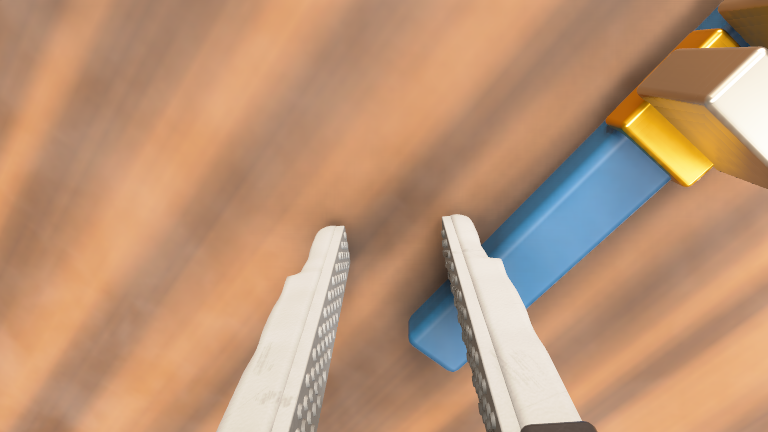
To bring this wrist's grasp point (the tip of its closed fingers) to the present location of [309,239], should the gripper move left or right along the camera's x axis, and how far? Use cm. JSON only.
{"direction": "left", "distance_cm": 3.5}

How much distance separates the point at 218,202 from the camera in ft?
0.553

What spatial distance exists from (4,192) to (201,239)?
3.24 inches

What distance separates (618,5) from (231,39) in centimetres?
12.9

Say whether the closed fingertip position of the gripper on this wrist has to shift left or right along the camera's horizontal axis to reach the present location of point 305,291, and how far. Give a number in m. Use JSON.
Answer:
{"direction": "left", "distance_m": 0.027}

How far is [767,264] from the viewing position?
0.535 ft

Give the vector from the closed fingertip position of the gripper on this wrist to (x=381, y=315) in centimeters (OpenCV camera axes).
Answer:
(-0.5, 3.4, 1.5)

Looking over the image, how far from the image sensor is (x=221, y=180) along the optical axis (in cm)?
16.5

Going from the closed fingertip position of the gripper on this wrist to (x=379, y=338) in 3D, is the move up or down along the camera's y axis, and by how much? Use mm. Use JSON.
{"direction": "down", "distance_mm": 45}

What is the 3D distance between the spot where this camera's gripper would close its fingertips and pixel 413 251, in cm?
0.9

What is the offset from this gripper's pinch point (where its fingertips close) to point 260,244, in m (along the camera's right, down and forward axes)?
(-0.055, 0.002, 0.006)

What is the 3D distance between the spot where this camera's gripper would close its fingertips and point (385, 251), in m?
0.007

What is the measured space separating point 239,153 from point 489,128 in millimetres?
94

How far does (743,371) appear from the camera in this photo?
0.181 m

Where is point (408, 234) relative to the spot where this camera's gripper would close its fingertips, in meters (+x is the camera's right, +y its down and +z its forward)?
(0.005, -0.002, 0.000)

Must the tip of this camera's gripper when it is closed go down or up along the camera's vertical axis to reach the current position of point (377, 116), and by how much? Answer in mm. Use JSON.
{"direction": "up", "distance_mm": 45}

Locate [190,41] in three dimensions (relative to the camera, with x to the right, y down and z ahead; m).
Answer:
(-0.068, -0.061, 0.147)

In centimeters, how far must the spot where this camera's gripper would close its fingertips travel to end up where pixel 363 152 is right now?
3.7

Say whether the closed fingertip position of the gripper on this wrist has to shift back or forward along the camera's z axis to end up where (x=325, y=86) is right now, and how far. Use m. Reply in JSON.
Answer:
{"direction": "back", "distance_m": 0.018}

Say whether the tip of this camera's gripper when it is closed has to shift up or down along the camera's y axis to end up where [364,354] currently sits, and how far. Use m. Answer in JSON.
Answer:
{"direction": "down", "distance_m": 0.053}
